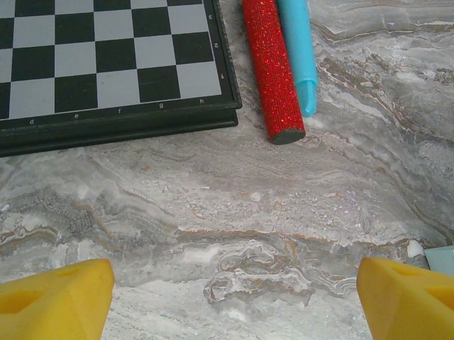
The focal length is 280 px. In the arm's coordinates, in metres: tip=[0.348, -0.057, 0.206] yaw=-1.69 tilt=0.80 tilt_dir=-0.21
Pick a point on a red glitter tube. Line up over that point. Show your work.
Red glitter tube: pixel (267, 42)
Spot straight below the gripper: (216, 272)
Error right in the picture ~ 0.050 m
Error up in the picture ~ 0.244 m
Picture right, in the arm's axes = (cos(yaw), sin(yaw)) = (cos(-1.69), sin(-1.69)) = (-0.119, -0.993)
Picture up, in the arm's axes = (-sin(yaw), cos(yaw)) = (0.993, -0.119)
Move = error right * picture right + error up * picture up = 0.050 * (-0.119, -0.993) + 0.244 * (0.993, -0.119) = (0.236, -0.079) m
New position = tip + move = (0.348, -0.057) + (0.236, -0.079) = (0.584, -0.136) m
Distance to move = sqrt(0.236**2 + (-0.079)**2) = 0.249 m
Lined up before moving (within 0.02 m)? 0.249 >= 0.02, so no
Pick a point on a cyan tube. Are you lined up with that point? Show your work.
Cyan tube: pixel (294, 10)
Spot straight below the gripper: (216, 272)
Error right in the picture ~ 0.086 m
Error up in the picture ~ 0.296 m
Picture right, in the arm's axes = (cos(yaw), sin(yaw)) = (cos(-1.69), sin(-1.69)) = (-0.119, -0.993)
Picture up, in the arm's axes = (-sin(yaw), cos(yaw)) = (0.993, -0.119)
Move = error right * picture right + error up * picture up = 0.086 * (-0.119, -0.993) + 0.296 * (0.993, -0.119) = (0.284, -0.121) m
New position = tip + move = (0.348, -0.057) + (0.284, -0.121) = (0.632, -0.178) m
Distance to move = sqrt(0.284**2 + (-0.121)**2) = 0.309 m
Lined up (within 0.02 m)? 0.309 >= 0.02, so no
